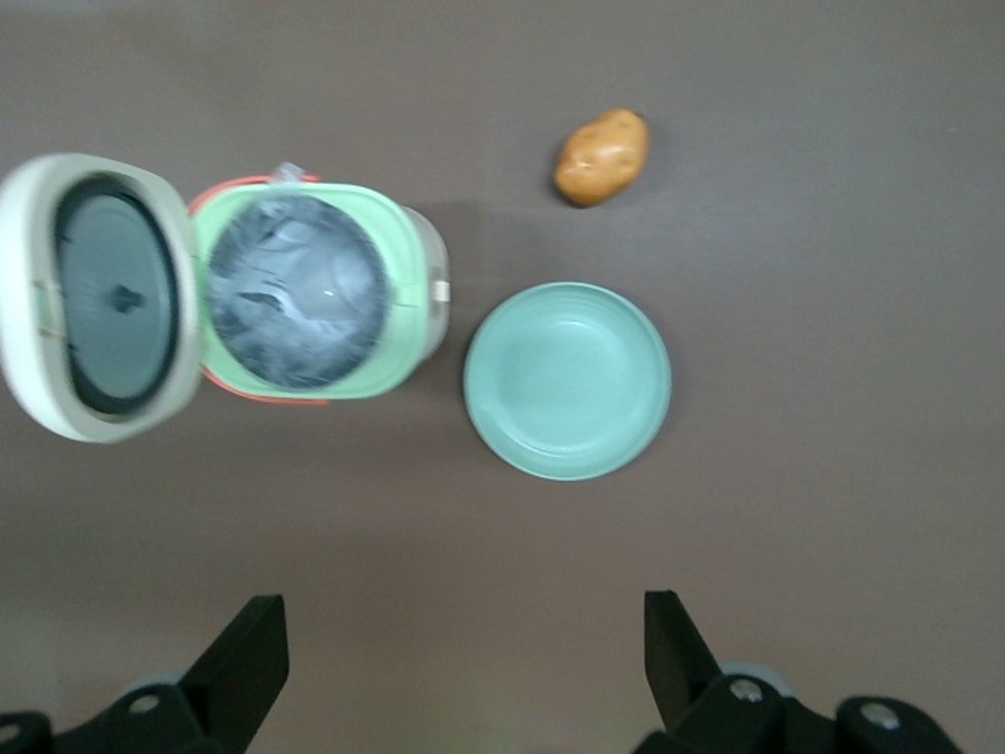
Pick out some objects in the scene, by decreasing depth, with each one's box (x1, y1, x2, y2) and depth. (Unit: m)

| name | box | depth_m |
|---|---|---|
| turquoise plate | [465, 283, 672, 481] | 0.614 |
| brown potato | [554, 108, 649, 207] | 0.527 |

